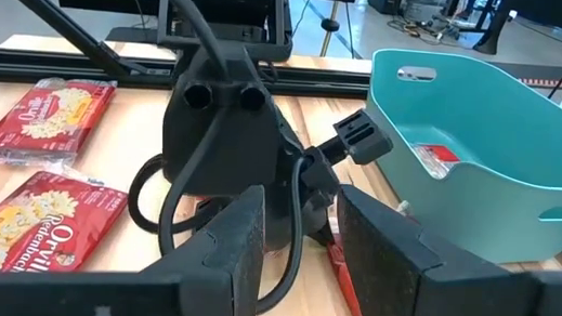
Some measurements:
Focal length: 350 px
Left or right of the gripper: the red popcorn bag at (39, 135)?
Left
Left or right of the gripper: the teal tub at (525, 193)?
Right
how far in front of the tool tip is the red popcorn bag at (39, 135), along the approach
~26.6 centimeters
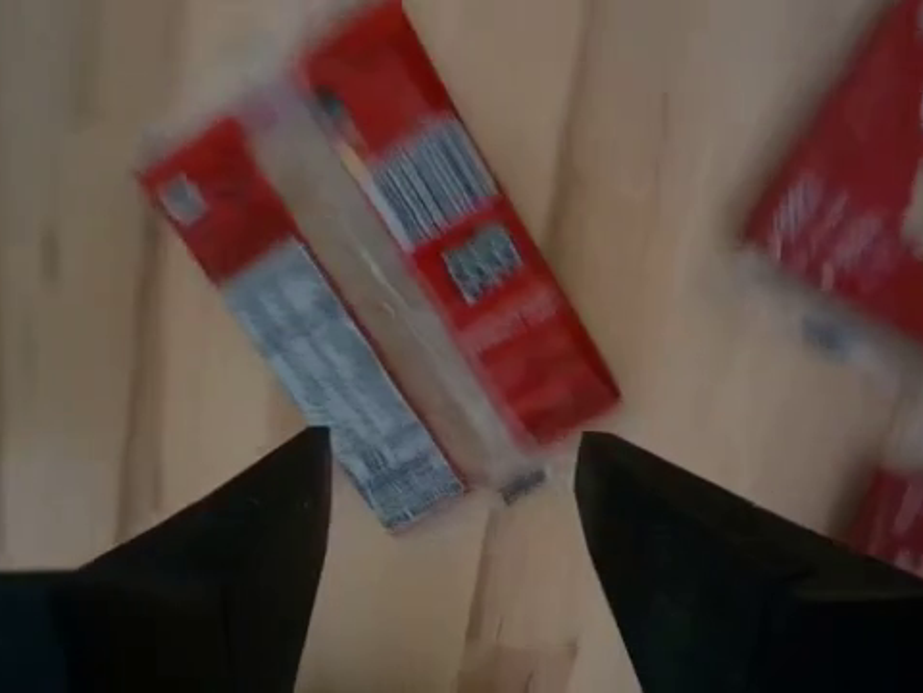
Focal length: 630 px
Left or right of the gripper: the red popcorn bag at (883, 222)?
Right
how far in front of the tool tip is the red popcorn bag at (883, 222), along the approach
~9.4 centimeters
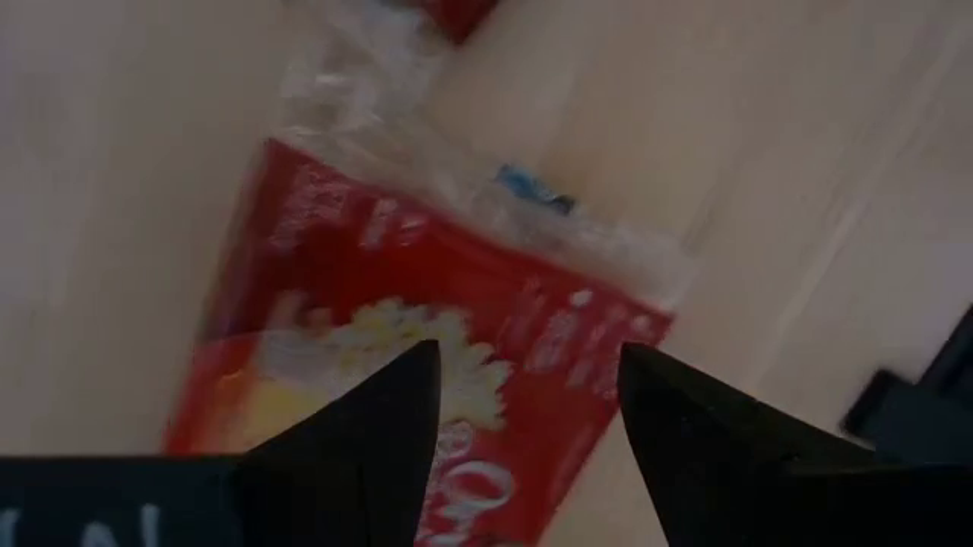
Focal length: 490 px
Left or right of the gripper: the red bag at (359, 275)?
Left
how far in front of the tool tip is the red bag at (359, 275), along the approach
~0.7 centimeters
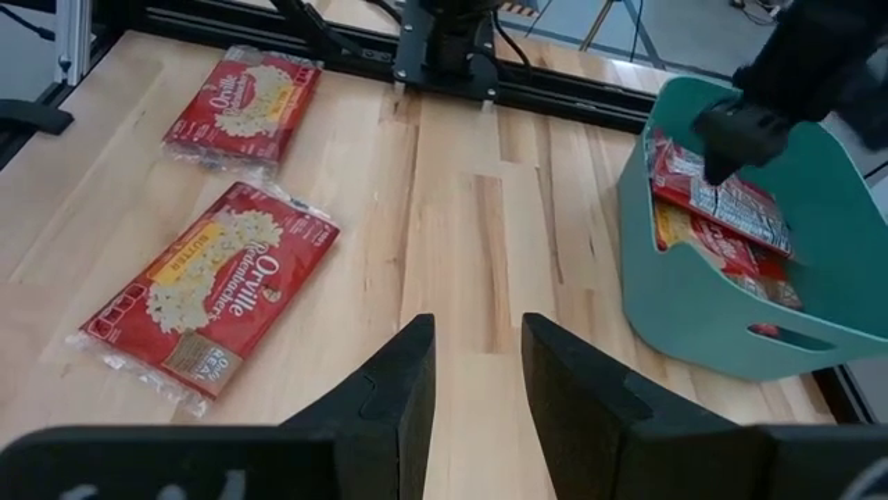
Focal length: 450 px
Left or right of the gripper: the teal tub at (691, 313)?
Right
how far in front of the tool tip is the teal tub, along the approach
~20.7 centimeters
